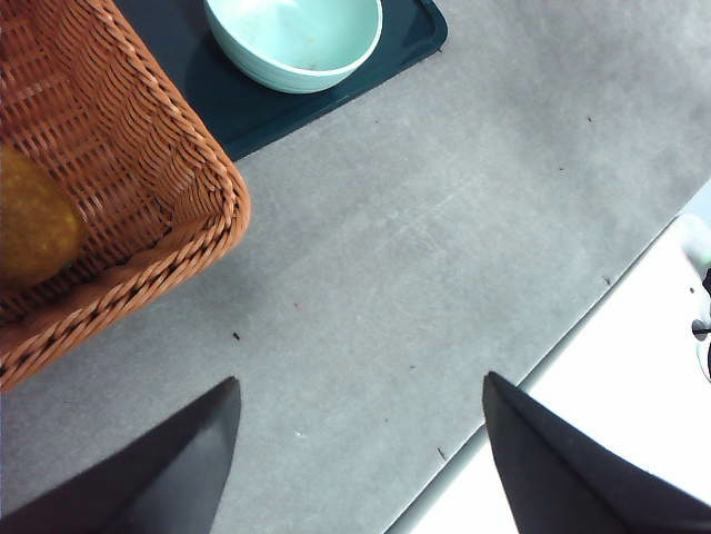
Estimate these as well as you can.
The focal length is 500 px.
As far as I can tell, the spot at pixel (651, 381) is 0.426 m from the camera.
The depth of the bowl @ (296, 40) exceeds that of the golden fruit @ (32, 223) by 0.147 m.
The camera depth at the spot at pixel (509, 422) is 0.101 m.
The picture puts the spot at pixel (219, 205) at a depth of 0.274 m.
